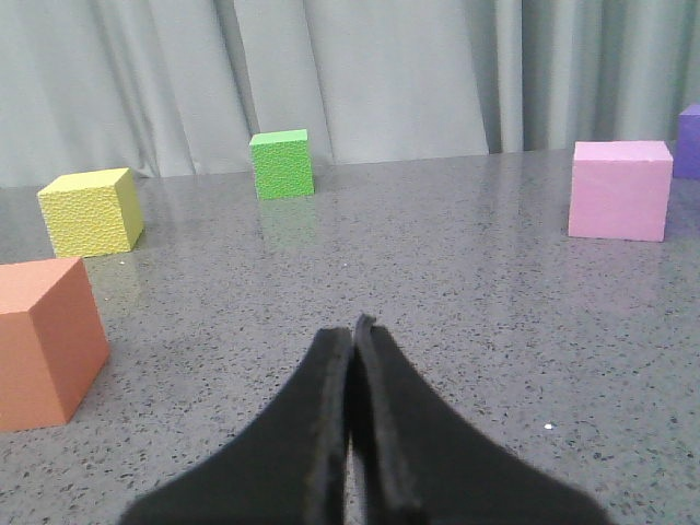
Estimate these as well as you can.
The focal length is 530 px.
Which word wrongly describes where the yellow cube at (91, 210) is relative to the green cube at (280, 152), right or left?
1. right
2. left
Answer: 1.
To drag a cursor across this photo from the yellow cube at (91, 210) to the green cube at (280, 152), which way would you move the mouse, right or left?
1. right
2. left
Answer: 1.
